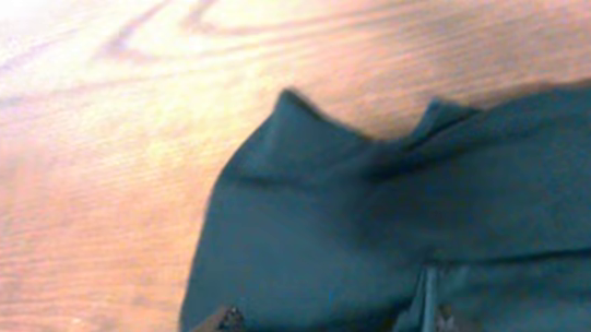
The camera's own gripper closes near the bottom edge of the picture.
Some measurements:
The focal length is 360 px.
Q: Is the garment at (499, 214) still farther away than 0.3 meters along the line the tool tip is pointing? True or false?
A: false
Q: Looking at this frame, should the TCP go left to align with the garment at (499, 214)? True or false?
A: false
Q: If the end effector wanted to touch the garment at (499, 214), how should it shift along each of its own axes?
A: right by 0.101 meters; down by 0.030 meters; forward by 0.114 meters
